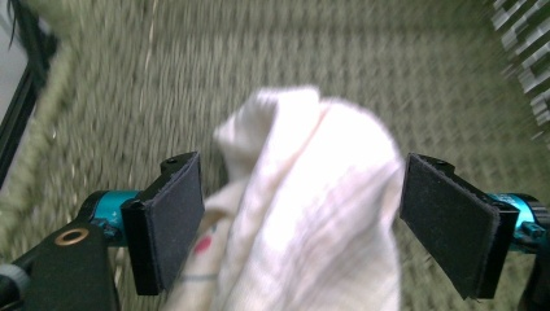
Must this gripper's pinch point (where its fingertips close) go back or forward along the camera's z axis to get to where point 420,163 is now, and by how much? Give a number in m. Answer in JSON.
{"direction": "back", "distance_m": 0.021}

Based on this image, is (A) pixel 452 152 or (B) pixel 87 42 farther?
(A) pixel 452 152

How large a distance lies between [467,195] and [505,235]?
1.2 centimetres

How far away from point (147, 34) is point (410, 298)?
22.5 cm

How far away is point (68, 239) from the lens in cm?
6.0

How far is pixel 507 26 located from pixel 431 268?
181 millimetres

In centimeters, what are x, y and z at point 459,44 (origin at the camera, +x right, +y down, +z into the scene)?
(12.9, -7.8, 19.6)

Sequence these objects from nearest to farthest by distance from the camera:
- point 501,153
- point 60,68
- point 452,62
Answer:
point 60,68
point 501,153
point 452,62

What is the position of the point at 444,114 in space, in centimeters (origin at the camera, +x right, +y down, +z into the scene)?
(10.6, -2.6, 17.6)

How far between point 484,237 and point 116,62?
0.174m

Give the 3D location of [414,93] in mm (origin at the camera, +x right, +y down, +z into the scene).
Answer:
(90, -40, 181)

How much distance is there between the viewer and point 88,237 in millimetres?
60

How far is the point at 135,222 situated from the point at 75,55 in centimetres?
9.0

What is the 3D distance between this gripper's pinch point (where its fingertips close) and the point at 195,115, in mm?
89

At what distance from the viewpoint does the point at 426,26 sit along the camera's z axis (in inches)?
7.92

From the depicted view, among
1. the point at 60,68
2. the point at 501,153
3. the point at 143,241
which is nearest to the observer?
the point at 143,241

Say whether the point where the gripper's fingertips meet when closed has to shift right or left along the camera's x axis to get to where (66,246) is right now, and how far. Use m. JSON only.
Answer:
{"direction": "left", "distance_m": 0.052}

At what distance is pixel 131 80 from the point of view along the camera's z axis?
170mm

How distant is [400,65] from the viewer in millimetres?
189

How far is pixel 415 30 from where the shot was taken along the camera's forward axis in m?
0.200

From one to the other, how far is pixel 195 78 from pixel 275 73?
2.06 inches

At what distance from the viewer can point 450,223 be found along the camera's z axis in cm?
7.8

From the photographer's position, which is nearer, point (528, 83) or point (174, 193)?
point (174, 193)

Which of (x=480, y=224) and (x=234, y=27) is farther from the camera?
(x=234, y=27)

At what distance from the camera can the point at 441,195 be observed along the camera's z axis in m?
0.082

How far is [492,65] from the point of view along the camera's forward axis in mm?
190

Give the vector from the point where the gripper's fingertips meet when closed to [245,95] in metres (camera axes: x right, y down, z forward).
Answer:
(-0.028, -0.046, 0.065)
